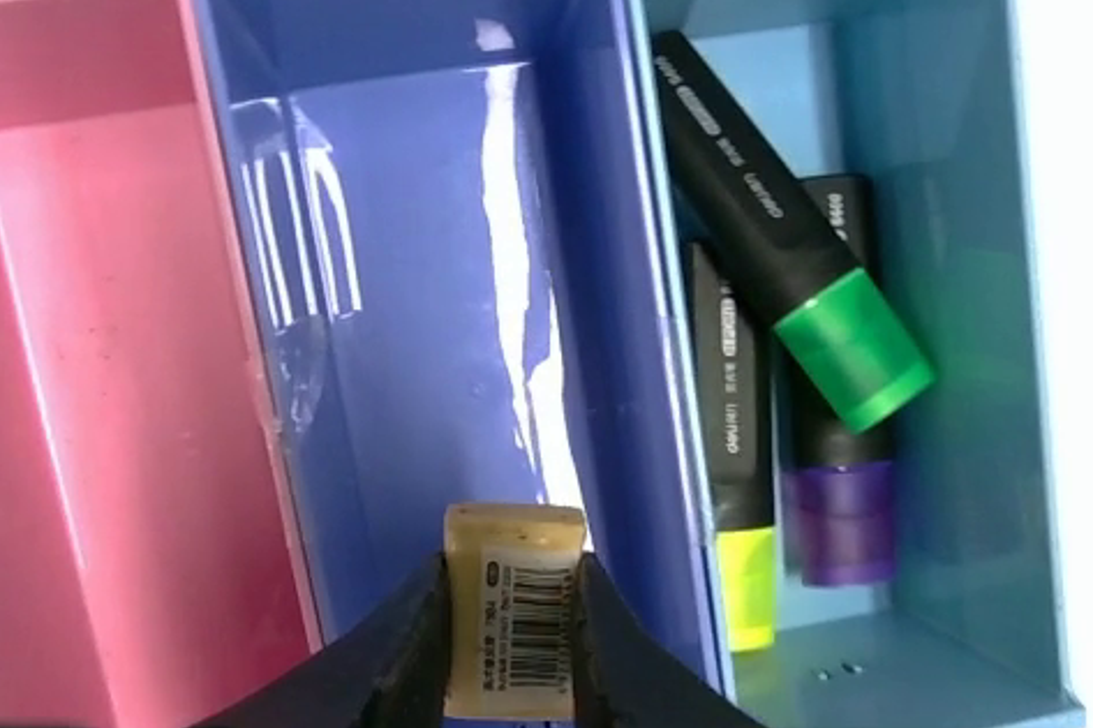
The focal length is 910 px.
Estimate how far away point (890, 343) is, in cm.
21.0
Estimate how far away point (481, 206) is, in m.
0.228
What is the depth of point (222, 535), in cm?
23.3
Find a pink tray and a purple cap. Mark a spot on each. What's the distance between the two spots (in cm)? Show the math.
Pink tray: pixel (38, 347), depth: about 22.3 cm
Purple cap: pixel (839, 509), depth: about 23.3 cm
Gap across the image: about 20.6 cm
Depth gap = 23.3 - 22.3 = 1.0 cm
Total distance = sqrt(gap across the image^2 + depth gap^2) = sqrt(20.6^2 + 1.0^2) = 20.6 cm
